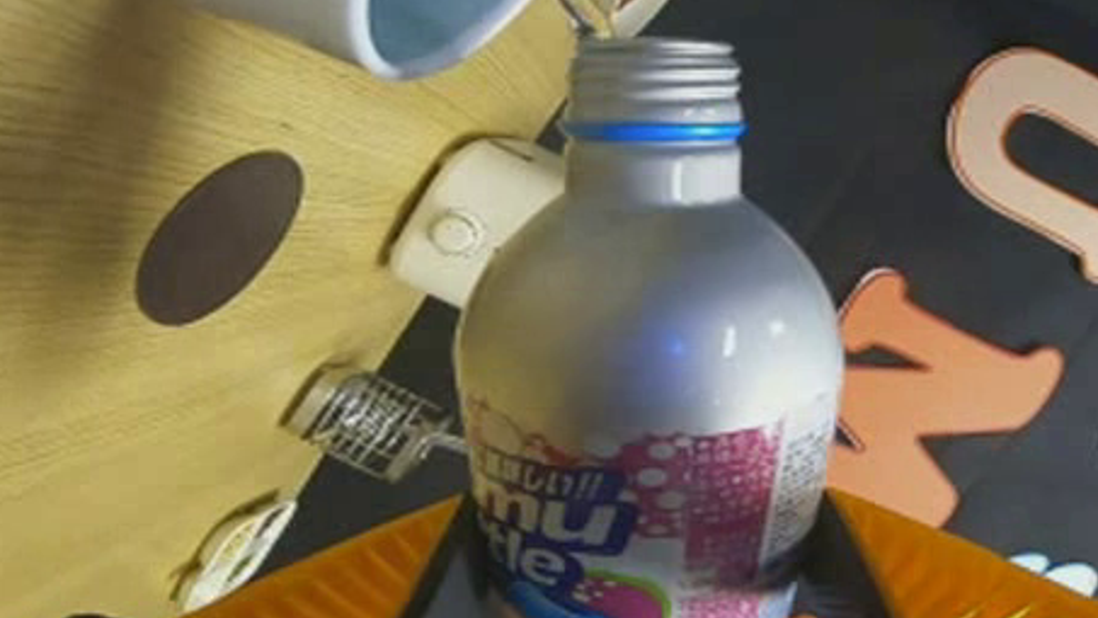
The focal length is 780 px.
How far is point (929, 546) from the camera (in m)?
0.113
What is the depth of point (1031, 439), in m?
0.707
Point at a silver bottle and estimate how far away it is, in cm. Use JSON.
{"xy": [648, 340], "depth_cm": 10.6}
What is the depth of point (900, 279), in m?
0.714
